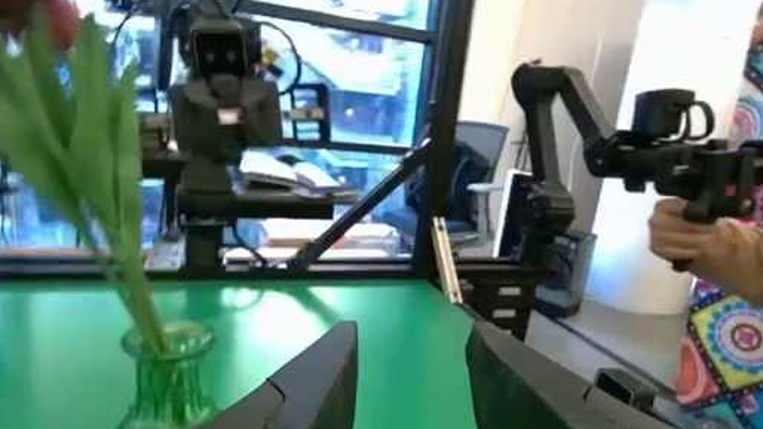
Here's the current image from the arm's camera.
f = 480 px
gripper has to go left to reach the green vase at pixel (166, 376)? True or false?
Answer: true
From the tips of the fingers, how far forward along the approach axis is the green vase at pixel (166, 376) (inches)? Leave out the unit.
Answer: 5.3
